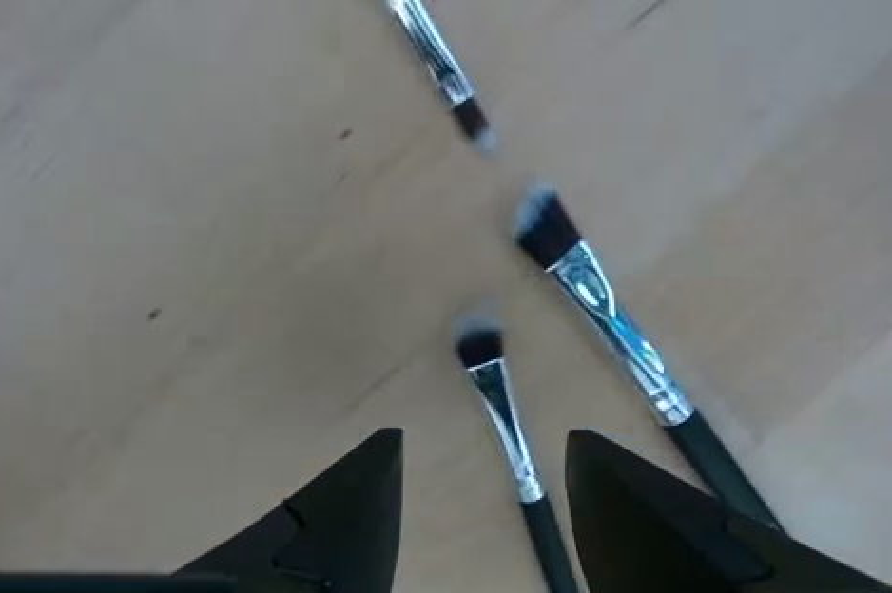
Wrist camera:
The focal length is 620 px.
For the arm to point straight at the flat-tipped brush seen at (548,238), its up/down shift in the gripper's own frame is 3.5 cm up.
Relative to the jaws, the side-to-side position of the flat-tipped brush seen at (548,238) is 1.3 cm to the right.
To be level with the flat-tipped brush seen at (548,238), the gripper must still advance 1.8 cm.
